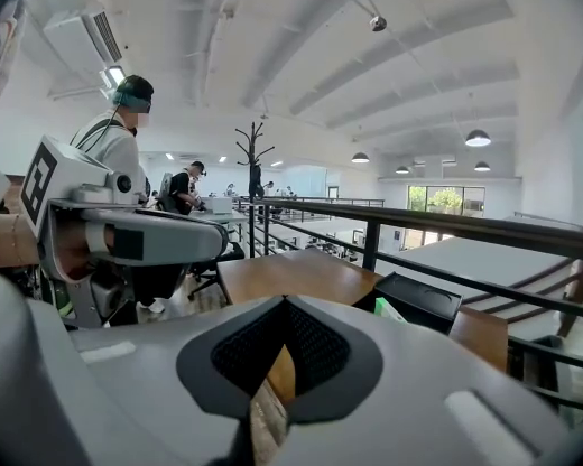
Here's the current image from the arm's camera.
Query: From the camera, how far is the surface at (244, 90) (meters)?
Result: 2.966 meters
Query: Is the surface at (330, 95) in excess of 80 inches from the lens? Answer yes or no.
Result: Yes
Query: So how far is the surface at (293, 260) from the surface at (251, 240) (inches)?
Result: 32.2 inches
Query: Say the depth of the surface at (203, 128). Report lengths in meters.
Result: 3.499 meters
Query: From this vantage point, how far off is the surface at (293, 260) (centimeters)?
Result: 86.7 centimeters
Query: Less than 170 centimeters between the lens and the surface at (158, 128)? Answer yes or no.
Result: No
